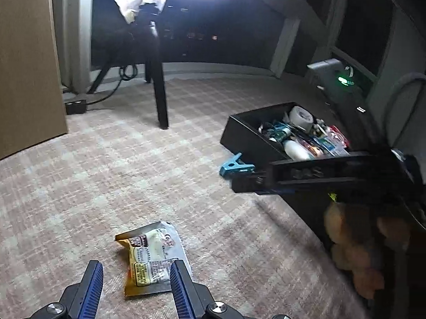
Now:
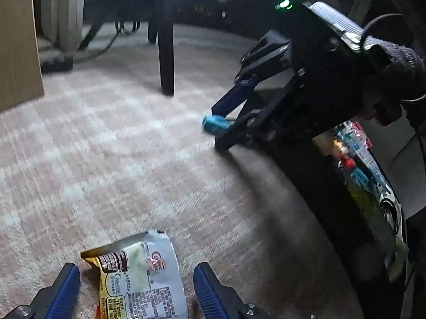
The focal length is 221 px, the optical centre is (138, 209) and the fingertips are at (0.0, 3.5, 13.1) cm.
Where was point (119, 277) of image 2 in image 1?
[142, 250]
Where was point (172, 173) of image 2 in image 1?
[170, 185]
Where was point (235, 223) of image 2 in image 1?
[220, 217]
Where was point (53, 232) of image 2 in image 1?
[87, 227]
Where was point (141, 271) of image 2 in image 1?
[158, 246]
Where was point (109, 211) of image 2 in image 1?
[127, 212]
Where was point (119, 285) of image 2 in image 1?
[142, 256]
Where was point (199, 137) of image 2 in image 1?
[189, 158]
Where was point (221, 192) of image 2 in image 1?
[208, 196]
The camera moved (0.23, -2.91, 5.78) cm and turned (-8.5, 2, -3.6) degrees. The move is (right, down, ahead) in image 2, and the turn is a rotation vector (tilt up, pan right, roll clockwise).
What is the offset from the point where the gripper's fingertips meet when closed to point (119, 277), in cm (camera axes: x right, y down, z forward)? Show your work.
Match in image 1: (142, 250)
Lens distortion: small
Corrected for the turn = (142, 250) rotated by (8.5, -2, 3.6) degrees = (133, 217)
Disparity in y = 217 - 277 = -60 px
Pixels from centre = 217 - 209 = 8 px
Depth = (focal length * move down - pixels from centre * move ahead) / disparity = (221 * (-2.91) - 8 * 5.78) / (-60) = (-643.11 - 46.24) / (-60) = -689.35 / (-60) = 11.5 cm
Right of the camera ~ -1.0 cm
Down from the camera ~ 3.7 cm
Offset = (right, down, depth) - fingertips = (-1.0, 3.7, 11.5) - (0.0, 3.5, 13.1) = (-1.0, 0.2, -1.6) cm
Is that point where the fingertips would close? yes
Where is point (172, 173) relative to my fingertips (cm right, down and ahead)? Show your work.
Match in image 1: (170, 185)
Lens distortion: small
Corrected for the turn = (170, 185) rotated by (8.5, -2, 3.6) degrees = (165, 153)
Disparity in y = 153 - 173 = -20 px
Pixels from centre = 153 - 209 = -56 px
Depth = (focal length * move down - pixels from centre * move ahead) / disparity = (221 * (-2.91) - (-56) * 5.78) / (-20) = (-643.11 - (-323.68)) / (-20) = -319.43 / (-20) = 16.0 cm
Right of the camera = (x - centre x) * depth / focal length = (172 - 138) * 16.0 / 221 = 2.5 cm
Down from the camera = (y - centre y) * depth / focal length = (173 - 209) * 16.0 / 221 = -2.6 cm
Offset = (right, down, depth) - fingertips = (2.5, -2.6, 16.0) - (0.0, 3.5, 13.1) = (2.5, -6.1, 2.9) cm
Is that point where the fingertips would close? no
